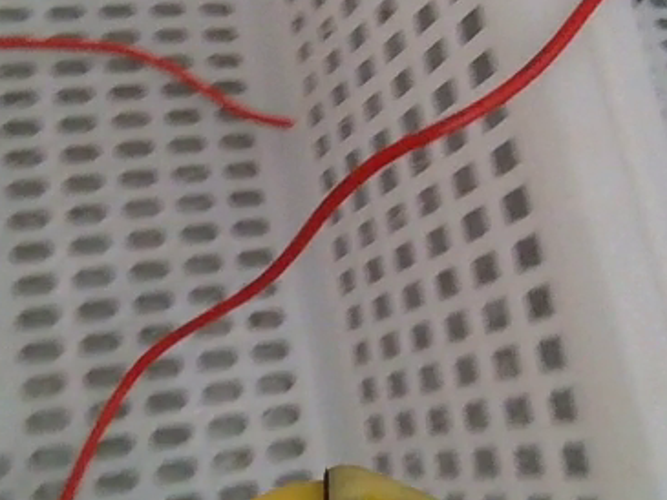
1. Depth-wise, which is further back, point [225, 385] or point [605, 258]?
Point [225, 385] is more distant.
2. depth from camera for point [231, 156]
Looks like 22.2 centimeters.
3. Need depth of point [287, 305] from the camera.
I'd estimate 21.5 centimeters.
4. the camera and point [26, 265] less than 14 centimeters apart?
No.
